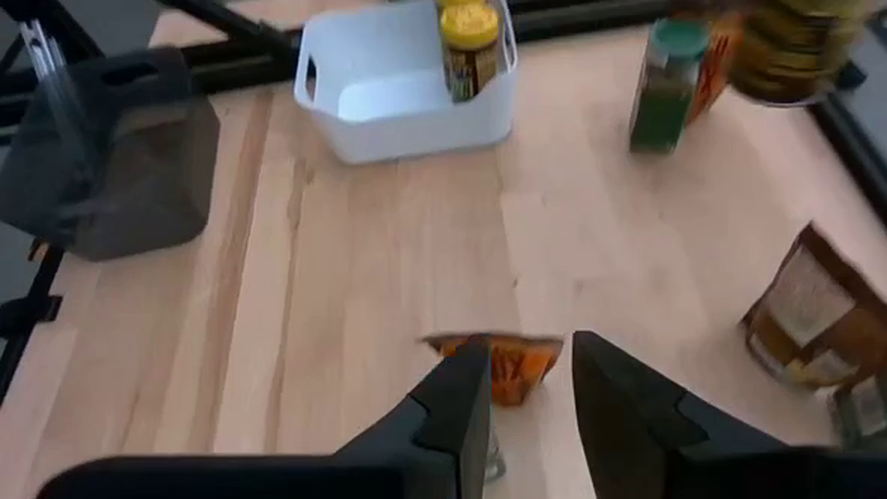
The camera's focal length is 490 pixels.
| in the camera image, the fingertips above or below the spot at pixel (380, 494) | above |
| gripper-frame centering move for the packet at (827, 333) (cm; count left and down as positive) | [-19.0, 7.8] |
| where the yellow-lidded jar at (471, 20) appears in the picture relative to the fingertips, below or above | above |
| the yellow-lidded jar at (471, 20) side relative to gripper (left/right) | left |
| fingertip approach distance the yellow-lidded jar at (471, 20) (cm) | 34.3 |
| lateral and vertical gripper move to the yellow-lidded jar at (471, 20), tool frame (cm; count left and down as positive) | [2.0, -10.6] |
